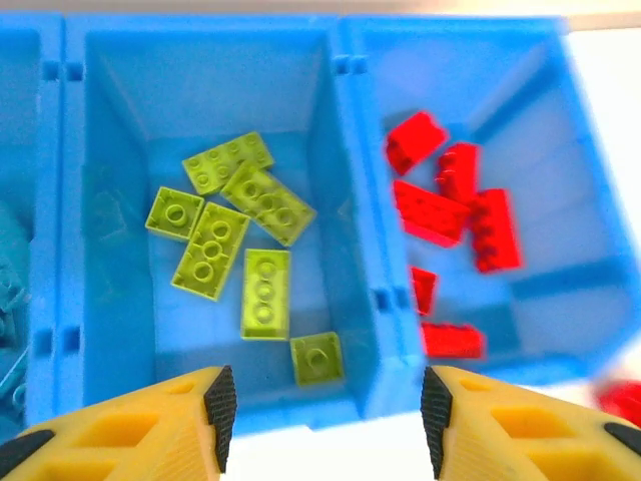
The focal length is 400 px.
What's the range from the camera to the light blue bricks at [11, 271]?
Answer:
The light blue bricks at [11, 271] sits about 25.6 cm away.
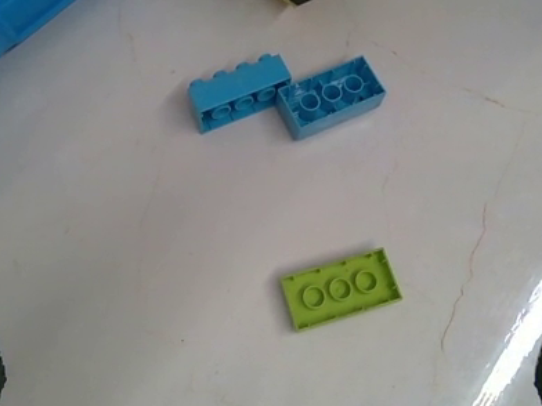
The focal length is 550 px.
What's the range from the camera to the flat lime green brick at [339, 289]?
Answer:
The flat lime green brick at [339, 289] sits about 32.0 cm away.
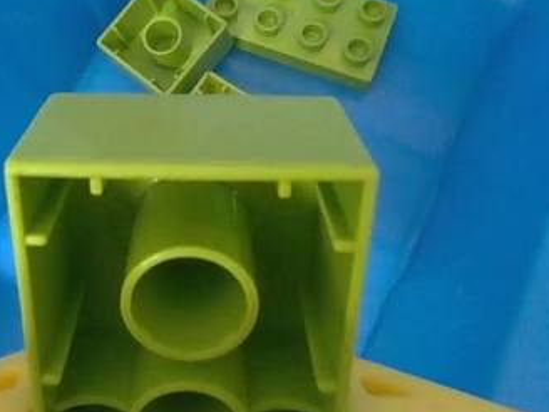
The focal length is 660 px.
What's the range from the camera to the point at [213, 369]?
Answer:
The point at [213, 369] sits about 7.4 cm away.
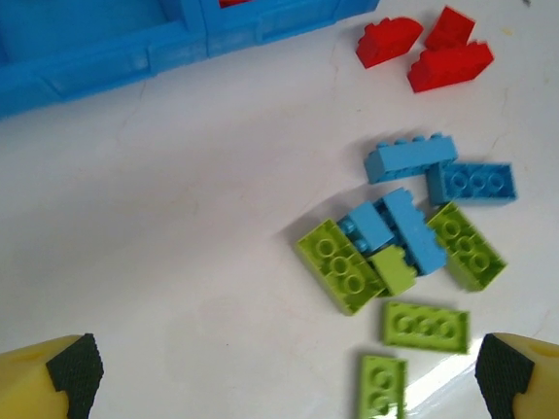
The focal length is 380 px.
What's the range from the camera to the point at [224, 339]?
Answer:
The point at [224, 339] sits about 26.5 cm away.
